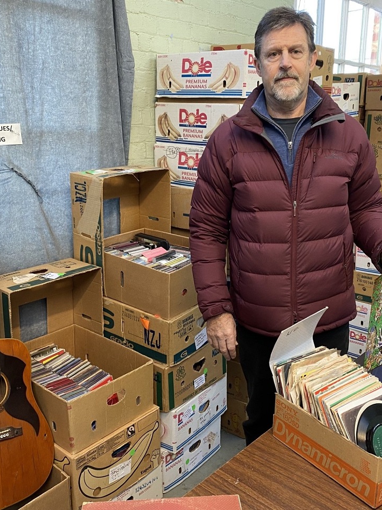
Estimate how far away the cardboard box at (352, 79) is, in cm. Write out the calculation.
Endpoints: (332, 83), (366, 83)
Physical size ≈ 22.7 cm
Apparent size = 366 - 332 = 34 px
Focal length ≈ 510 px
Depth = focal length * physical size / apparent size = 510 * 22.7 / 34 = 340.5 cm
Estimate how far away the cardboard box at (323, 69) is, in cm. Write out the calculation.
Endpoints: (332, 48), (327, 93)
Physical size ≈ 23.8 cm
Apparent size = sqrt((332 - 327)^2 + (93 - 48)^2) = 45 px
Depth = focal length * physical size / apparent size = 510 * 23.8 / 45 = 269.7 cm
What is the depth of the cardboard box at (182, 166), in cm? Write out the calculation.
Endpoints: (154, 148), (205, 148)
Physical size ≈ 25.4 cm
Apparent size = 205 - 154 = 51 px
Depth = focal length * physical size / apparent size = 510 * 25.4 / 51 = 254.0 cm
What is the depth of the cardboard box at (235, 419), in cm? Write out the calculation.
Endpoints: (234, 397), (232, 434)
Physical size ≈ 19.1 cm
Apparent size = sqrt((234 - 232)^2 + (434 - 397)^2) = 37 px
Depth = focal length * physical size / apparent size = 510 * 19.1 / 37 = 263.3 cm
